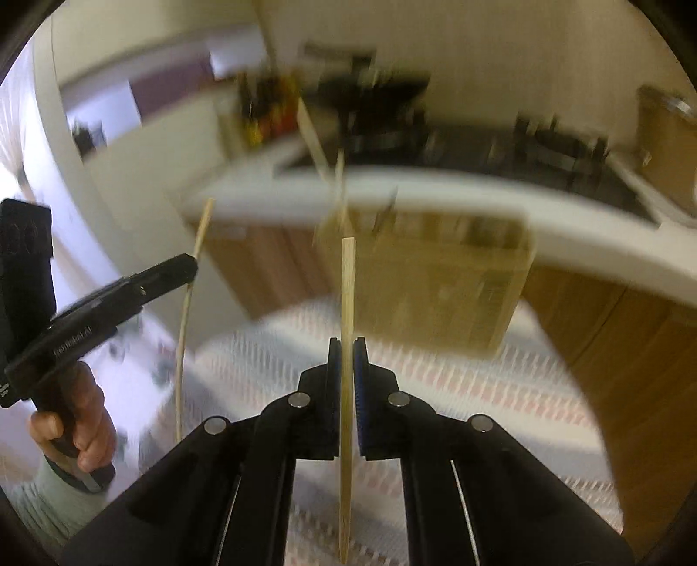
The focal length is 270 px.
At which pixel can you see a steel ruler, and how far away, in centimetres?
I'd need a view that shows the steel ruler, and this one doesn't.
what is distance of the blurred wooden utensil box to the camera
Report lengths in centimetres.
It's about 20.0cm away.
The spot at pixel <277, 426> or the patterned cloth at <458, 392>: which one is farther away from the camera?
The patterned cloth at <458, 392> is further.
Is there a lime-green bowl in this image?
No
